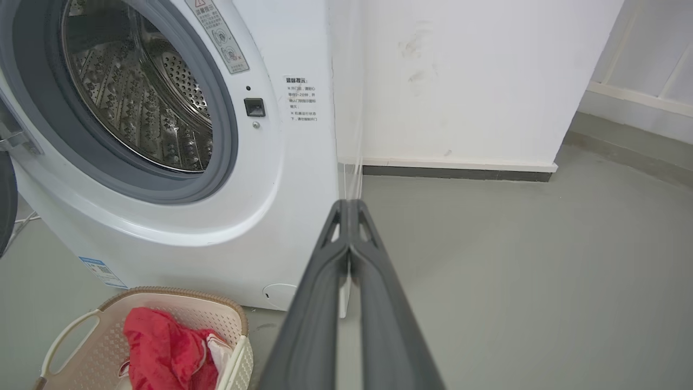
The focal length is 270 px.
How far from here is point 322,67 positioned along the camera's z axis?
0.882 feet

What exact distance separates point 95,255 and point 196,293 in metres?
0.275

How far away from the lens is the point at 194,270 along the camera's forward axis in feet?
1.737

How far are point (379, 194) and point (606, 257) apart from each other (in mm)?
659

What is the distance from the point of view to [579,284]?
629 millimetres

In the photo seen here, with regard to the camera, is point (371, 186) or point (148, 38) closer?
point (148, 38)

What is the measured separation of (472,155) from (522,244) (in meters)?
0.347

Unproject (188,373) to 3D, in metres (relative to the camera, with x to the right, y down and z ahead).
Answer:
(-0.261, 0.306, 0.434)

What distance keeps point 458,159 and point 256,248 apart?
2.570 feet

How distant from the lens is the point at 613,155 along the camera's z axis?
1.053 meters

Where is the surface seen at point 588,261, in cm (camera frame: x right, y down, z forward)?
(64.3, 18.8, 67.9)

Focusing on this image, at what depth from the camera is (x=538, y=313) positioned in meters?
0.582

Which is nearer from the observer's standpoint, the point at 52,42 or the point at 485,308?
the point at 52,42

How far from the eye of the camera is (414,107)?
2.882 feet

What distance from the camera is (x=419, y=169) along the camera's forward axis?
1.010 meters

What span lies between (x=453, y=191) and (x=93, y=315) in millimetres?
994

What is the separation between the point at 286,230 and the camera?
0.420m

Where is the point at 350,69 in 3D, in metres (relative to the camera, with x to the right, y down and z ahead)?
(0.009, -0.190, 0.417)

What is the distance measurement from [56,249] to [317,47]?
3.453ft

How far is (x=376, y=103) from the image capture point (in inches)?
35.11

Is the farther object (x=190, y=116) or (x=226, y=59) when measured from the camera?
(x=190, y=116)

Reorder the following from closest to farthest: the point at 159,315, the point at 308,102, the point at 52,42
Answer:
the point at 308,102 < the point at 52,42 < the point at 159,315

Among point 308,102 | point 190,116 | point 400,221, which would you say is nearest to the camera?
point 308,102
